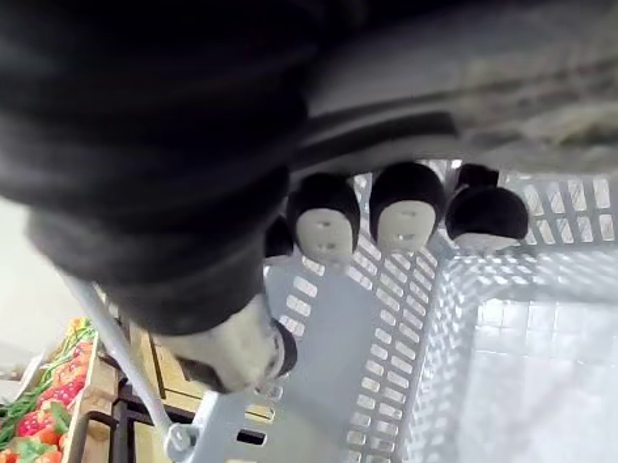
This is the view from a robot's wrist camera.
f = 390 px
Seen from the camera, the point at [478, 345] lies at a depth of 30.2 cm.
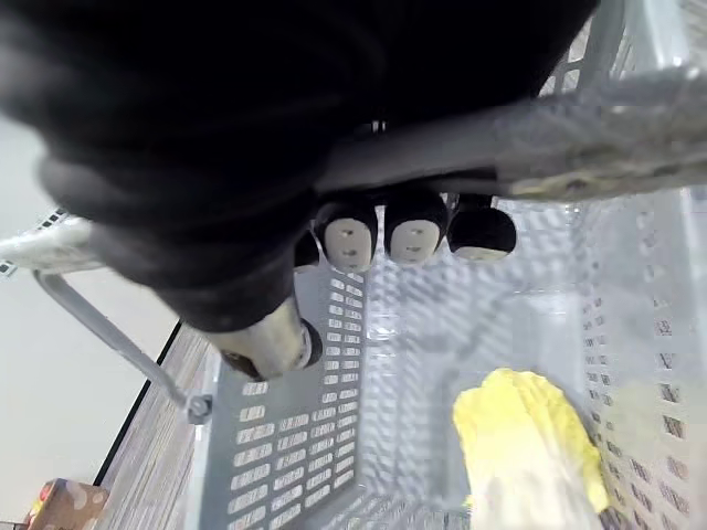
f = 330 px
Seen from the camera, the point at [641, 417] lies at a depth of 16.2 cm.
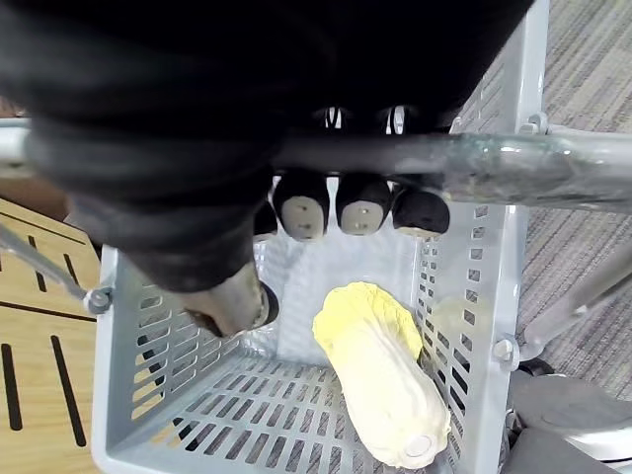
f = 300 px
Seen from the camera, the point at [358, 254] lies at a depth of 35.7 cm.
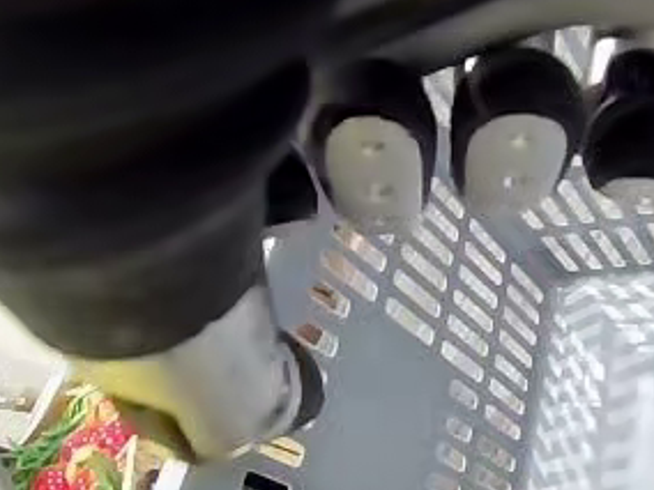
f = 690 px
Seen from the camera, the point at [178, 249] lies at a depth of 7.2 cm.
